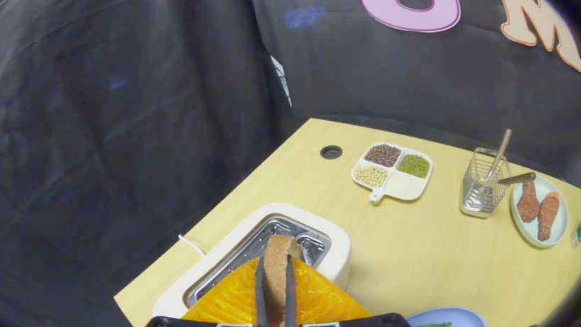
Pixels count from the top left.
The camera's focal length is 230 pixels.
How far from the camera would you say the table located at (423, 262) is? 0.305 metres
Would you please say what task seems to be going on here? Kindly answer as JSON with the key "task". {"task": "handling a brown, bread-like slice at the white appliance with a metal top"}
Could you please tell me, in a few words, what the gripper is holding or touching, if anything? A brown, bread-like slice
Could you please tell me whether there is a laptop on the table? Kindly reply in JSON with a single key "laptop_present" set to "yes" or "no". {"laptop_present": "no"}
